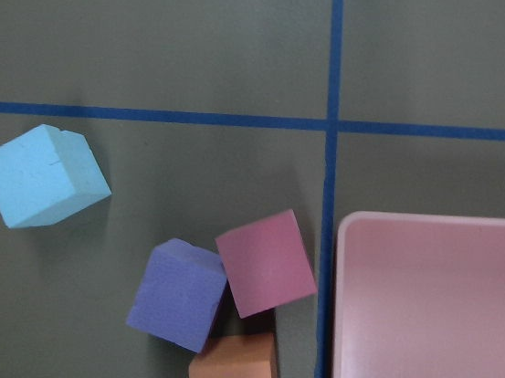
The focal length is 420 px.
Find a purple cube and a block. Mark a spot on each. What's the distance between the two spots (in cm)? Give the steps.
Purple cube: at (183, 284), depth ≈ 30.8 cm
Block: at (43, 176), depth ≈ 31.7 cm
Difference across the image ≈ 13.3 cm
Depth difference = 31.7 - 30.8 = 0.9 cm
Straight-line distance = sqrt(difference across the image^2 + depth difference^2) = sqrt(13.3^2 + 0.9^2) = 13.3 cm
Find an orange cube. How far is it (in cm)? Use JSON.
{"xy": [234, 355], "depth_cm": 32.0}
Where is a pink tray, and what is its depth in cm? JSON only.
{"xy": [445, 296], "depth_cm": 35.4}
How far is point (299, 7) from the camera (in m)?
0.378
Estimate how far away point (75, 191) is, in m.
0.317
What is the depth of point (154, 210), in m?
0.370
